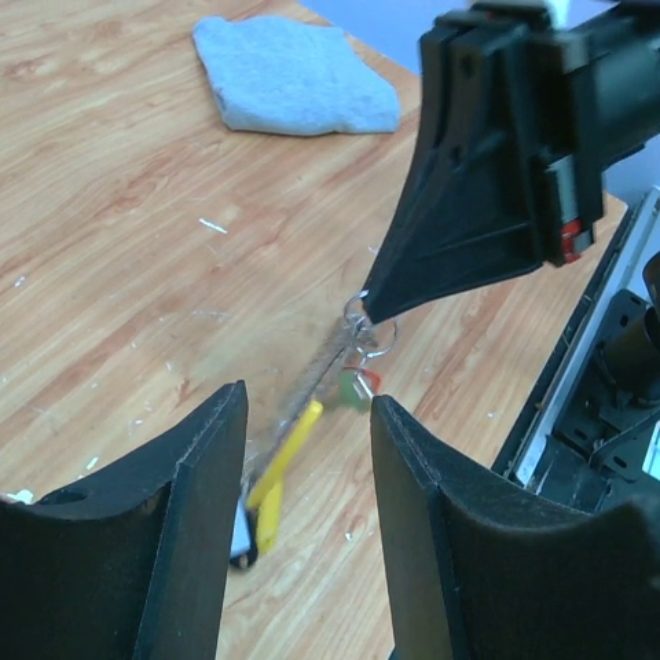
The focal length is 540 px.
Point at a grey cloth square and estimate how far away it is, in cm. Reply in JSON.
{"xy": [286, 76], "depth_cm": 56.2}
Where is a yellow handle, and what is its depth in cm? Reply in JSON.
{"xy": [314, 411], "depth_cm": 24.3}
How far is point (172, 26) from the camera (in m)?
0.60
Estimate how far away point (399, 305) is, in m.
0.25
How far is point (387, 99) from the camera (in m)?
0.57
